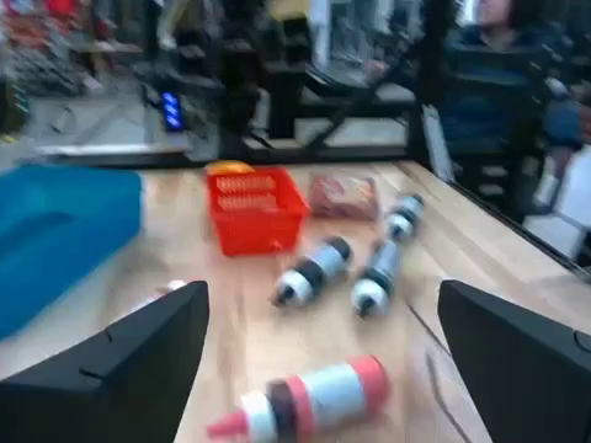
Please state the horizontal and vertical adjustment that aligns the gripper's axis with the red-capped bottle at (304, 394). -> left: 0.001 m; down: 0.131 m
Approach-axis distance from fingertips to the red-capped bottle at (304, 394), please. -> 0.103 m
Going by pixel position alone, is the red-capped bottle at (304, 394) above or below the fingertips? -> below
